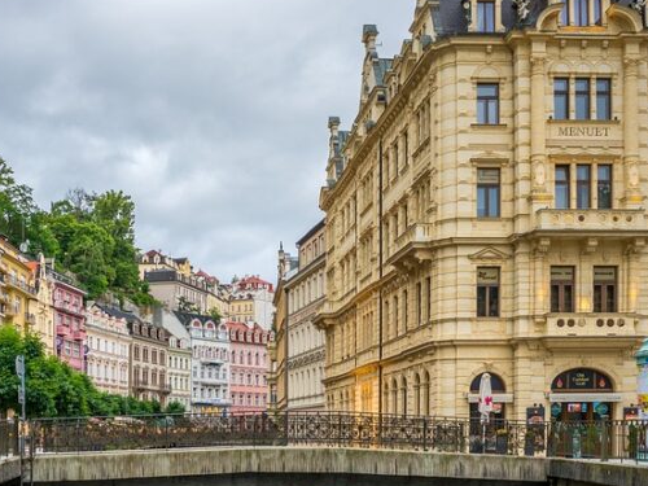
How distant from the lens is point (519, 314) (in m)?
50.6

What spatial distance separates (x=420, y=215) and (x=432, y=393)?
746cm

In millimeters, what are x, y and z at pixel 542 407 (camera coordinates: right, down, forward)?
(7323, 5522, 46799)

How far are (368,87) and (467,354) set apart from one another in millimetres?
25971

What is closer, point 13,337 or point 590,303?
point 590,303

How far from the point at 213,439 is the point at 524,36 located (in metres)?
21.2

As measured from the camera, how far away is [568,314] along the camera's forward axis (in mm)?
50424

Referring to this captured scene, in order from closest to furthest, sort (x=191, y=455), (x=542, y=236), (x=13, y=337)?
(x=191, y=455) < (x=542, y=236) < (x=13, y=337)

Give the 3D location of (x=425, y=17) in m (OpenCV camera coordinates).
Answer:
(4.05, -8.98, 54.79)

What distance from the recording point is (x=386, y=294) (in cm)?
6396

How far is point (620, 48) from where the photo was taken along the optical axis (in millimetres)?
51266

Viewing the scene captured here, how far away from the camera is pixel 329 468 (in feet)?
116

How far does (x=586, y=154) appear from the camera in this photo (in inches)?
2005

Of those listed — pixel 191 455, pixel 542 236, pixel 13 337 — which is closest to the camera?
pixel 191 455

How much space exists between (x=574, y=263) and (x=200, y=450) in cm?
2033

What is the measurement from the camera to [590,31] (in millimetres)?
50912

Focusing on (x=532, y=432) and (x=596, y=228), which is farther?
(x=596, y=228)

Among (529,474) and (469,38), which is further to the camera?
(469,38)

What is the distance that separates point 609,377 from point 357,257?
89.5ft

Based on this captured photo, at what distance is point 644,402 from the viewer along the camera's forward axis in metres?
38.1

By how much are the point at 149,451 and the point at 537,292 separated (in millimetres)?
20089

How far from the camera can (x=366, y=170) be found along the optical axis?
73.3 metres

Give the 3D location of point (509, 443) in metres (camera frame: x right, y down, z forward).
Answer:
(5.05, 5.46, 37.89)
